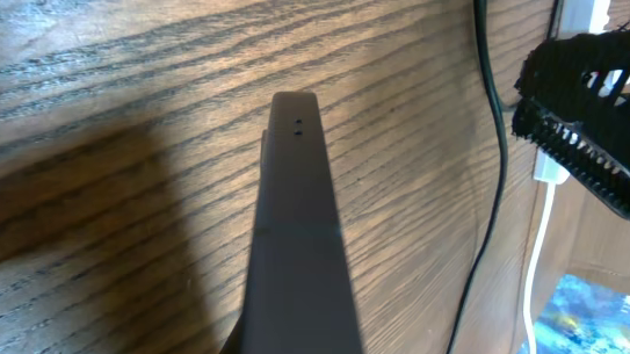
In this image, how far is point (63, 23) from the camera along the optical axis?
81 millimetres

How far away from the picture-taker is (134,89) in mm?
96

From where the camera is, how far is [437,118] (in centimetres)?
22.4

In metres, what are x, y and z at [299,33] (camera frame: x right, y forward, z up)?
(-0.005, 0.133, 0.050)

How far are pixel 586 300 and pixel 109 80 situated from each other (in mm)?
994

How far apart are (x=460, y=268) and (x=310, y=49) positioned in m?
0.245

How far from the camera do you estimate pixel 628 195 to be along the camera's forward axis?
0.192 metres

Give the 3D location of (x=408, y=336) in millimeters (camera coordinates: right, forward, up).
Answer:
(67, 269, -113)

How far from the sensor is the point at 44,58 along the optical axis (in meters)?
0.080

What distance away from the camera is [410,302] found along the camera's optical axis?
25.5cm

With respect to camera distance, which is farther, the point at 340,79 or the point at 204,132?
the point at 340,79

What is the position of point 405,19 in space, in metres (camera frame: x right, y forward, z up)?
(0.041, 0.178, 0.073)

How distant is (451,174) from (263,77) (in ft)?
0.566

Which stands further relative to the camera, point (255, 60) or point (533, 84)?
point (533, 84)

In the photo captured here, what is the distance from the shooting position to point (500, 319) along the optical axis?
0.466 meters

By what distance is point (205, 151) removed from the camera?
0.378ft

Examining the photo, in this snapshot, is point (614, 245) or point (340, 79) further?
point (614, 245)

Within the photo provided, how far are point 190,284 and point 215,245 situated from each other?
0.015 metres

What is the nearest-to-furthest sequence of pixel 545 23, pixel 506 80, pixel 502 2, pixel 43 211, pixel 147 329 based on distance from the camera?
pixel 43 211 → pixel 147 329 → pixel 502 2 → pixel 506 80 → pixel 545 23

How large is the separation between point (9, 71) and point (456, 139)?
233mm

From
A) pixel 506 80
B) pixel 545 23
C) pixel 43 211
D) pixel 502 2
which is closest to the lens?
pixel 43 211

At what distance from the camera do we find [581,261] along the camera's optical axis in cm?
79.2
